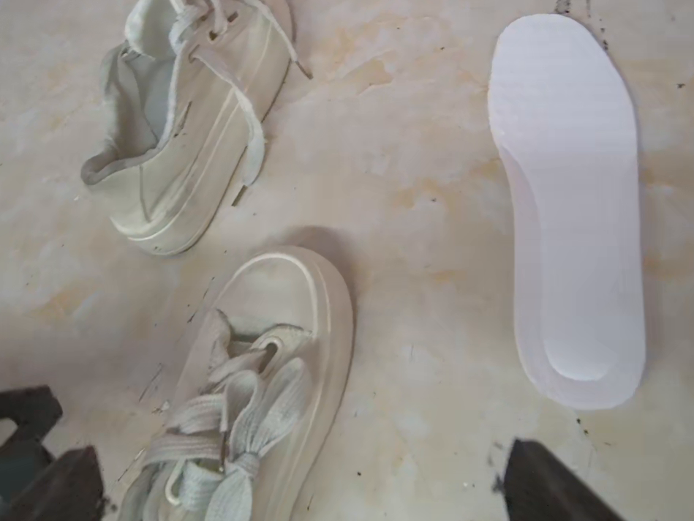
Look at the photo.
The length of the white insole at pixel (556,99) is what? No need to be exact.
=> 0.25 m
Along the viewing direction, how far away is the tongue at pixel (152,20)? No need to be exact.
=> 0.35 m
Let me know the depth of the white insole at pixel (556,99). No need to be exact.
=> 0.32 m
